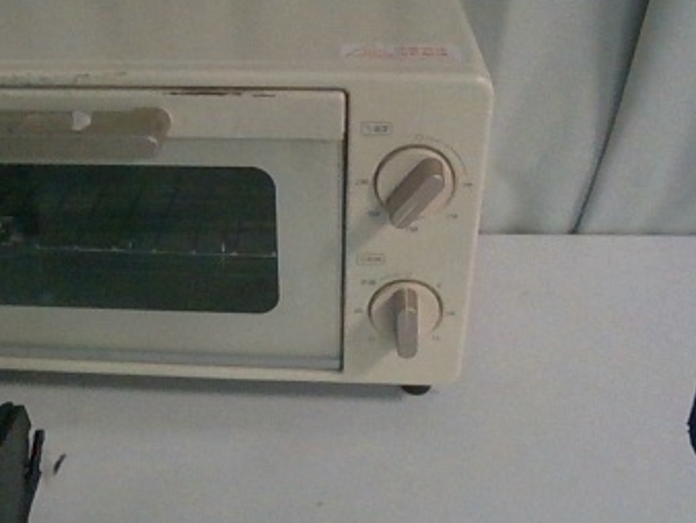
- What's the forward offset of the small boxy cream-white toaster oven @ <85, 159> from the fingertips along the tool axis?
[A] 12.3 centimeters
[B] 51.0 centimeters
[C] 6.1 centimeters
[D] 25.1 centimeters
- [D] 25.1 centimeters
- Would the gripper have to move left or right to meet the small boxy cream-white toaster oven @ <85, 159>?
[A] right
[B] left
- [B] left
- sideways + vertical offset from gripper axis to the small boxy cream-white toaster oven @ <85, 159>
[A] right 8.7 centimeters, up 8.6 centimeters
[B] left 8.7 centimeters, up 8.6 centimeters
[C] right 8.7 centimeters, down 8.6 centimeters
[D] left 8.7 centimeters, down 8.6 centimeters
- [D] left 8.7 centimeters, down 8.6 centimeters
